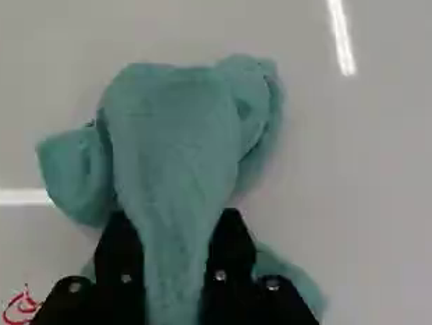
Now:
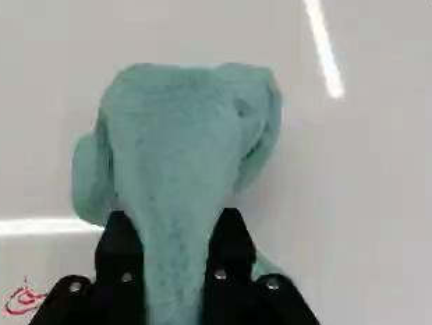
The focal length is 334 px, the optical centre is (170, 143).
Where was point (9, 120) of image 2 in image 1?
[6, 89]
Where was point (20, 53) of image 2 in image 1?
[19, 9]
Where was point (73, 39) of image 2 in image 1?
out of view
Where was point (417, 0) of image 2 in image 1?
out of view
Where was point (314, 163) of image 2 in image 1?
[377, 153]
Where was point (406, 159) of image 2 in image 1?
out of view
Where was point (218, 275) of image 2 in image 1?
on the gripper
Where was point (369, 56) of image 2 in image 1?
out of view
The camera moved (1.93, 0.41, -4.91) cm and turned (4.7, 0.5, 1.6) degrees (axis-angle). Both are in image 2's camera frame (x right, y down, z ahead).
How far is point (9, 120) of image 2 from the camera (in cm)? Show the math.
Match in image 1: (6, 89)
Lens distortion: small
Without the rotation = (6, 89) rotated by (-4.7, -0.5, -1.6) degrees = (3, 121)
Disparity in x = 3 − 9 = -6 px, too small to triangulate
Depth by eye ≈ 30.2 cm
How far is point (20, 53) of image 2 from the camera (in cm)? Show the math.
Match in image 1: (19, 9)
Lens distortion: small
Without the rotation = (19, 9) rotated by (-4.7, -0.5, -1.6) degrees = (17, 44)
Disparity in y = 44 − 53 = -9 px, too small to triangulate
Depth by eye ≈ 33.4 cm
